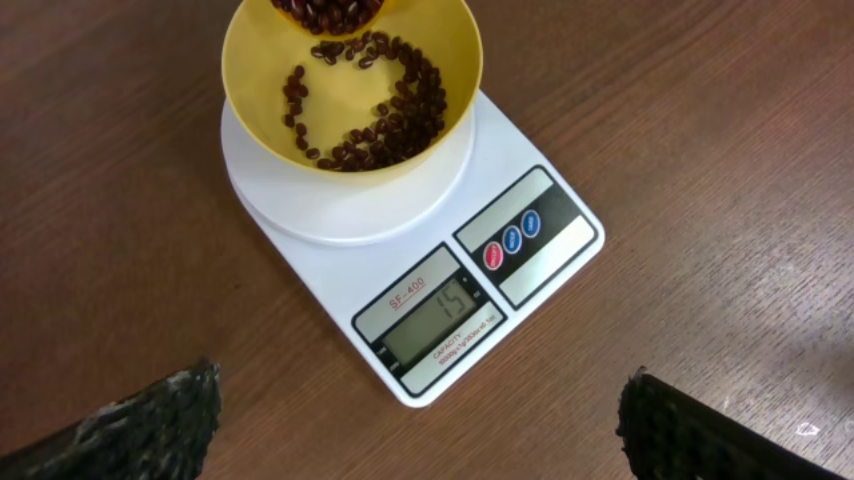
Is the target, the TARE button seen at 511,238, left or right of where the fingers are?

right

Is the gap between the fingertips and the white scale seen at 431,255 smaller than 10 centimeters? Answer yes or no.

no

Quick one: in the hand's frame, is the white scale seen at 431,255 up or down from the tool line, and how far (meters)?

0.041 down

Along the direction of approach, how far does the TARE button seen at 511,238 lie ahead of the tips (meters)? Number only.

0.152

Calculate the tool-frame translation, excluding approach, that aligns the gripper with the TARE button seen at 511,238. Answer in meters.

0.048 to the right, then 0.035 down

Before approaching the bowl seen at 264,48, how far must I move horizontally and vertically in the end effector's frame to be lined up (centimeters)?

8.3 to the left, then 6.4 up

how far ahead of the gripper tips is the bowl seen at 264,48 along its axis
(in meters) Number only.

0.169

